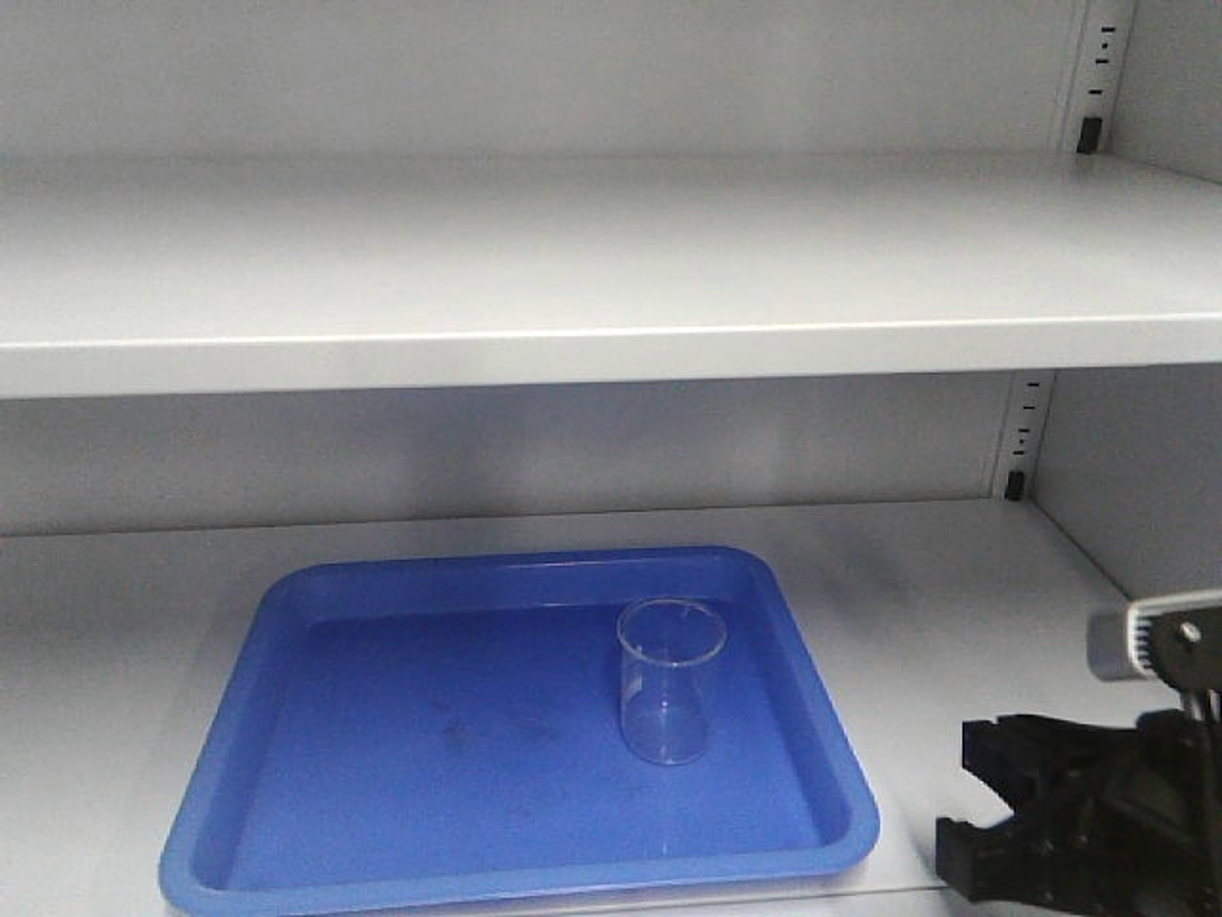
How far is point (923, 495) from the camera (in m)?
0.788
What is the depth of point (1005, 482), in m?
0.786
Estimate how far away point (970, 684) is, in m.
0.579
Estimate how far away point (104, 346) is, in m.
0.309
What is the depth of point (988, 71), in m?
0.651
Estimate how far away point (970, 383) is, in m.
0.755
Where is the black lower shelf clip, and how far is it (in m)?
(1016, 478), 0.782 m
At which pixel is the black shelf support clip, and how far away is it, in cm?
(1093, 128), 66.0 cm
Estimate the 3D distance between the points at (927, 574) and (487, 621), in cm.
32.0
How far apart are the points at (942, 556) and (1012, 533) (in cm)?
7.4
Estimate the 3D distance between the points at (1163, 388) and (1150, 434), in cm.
3.2
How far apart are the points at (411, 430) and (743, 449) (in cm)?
26.4
